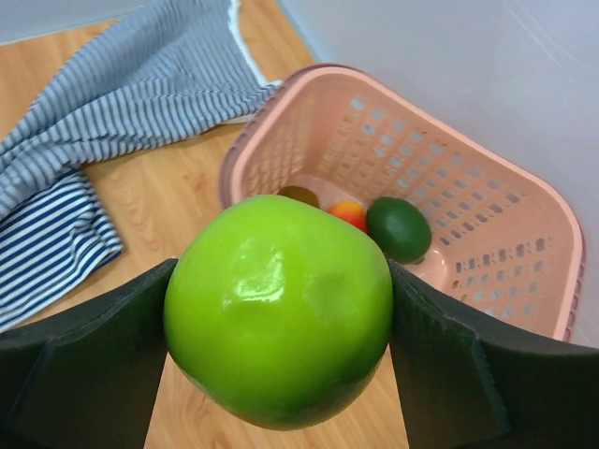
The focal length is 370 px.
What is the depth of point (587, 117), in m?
0.29
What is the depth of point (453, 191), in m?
0.39
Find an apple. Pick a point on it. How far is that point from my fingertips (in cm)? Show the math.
Where the fingertips would meet: at (280, 270), depth ≈ 14.9 cm
Apple: at (279, 298), depth ≈ 9.7 cm
Ahead = object depth - fingertip depth = 9.7 - 14.9 = -5.2 cm
Right of the fingertips ≈ 0.2 cm
Down from the fingertips ≈ 0.1 cm
Straight-line distance = sqrt(ahead^2 + right^2 + down^2) = sqrt((-5.2)^2 + 0.2^2 + 0.1^2) = 5.2 cm
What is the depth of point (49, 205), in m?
0.37
